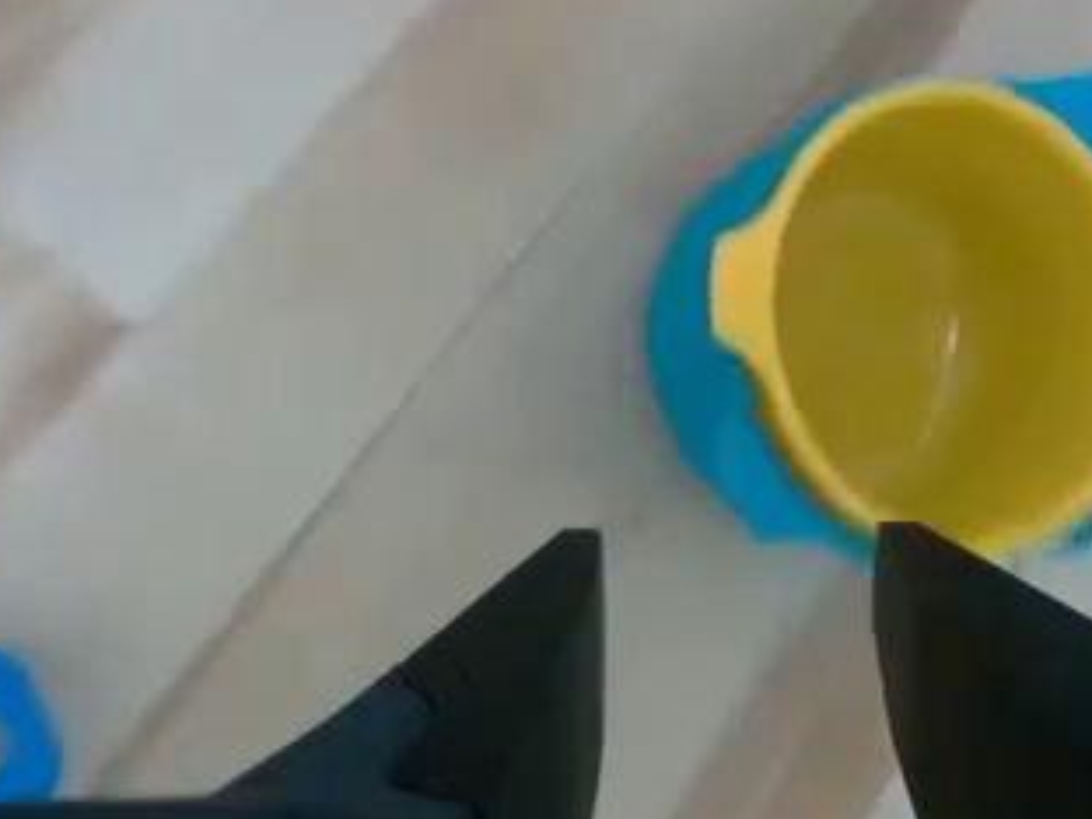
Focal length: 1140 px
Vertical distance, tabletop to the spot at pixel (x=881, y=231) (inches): 0.6
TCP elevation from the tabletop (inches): 4.5
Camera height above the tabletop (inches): 8.3
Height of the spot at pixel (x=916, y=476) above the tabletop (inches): 0.7
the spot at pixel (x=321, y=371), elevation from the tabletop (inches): 0.0
